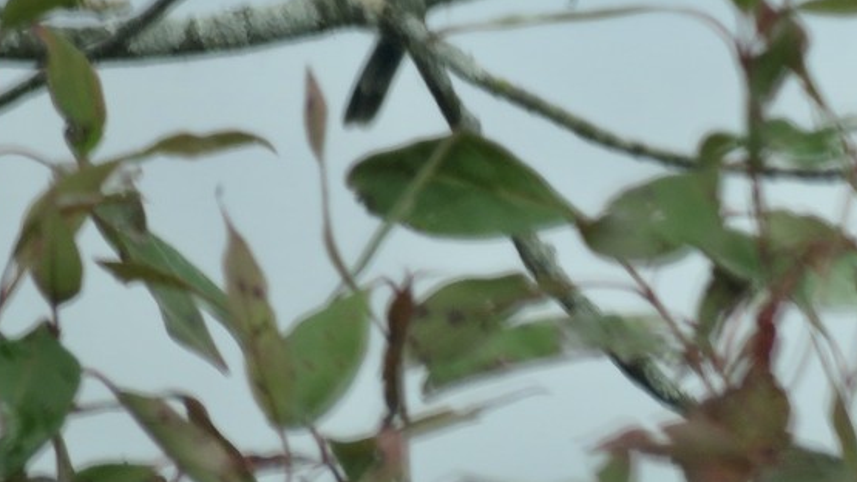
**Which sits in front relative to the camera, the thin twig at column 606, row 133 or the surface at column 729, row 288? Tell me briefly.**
The surface at column 729, row 288, I think.

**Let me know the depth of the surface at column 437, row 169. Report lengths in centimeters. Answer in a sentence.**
It's 69.9 cm away.

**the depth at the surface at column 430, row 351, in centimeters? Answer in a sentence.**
It's roughly 68.6 cm from the lens.

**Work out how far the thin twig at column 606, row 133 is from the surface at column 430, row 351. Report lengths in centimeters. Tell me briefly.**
~29.7 cm

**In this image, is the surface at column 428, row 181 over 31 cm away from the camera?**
Yes

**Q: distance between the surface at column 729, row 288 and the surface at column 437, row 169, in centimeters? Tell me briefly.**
Roughly 7.0 cm.

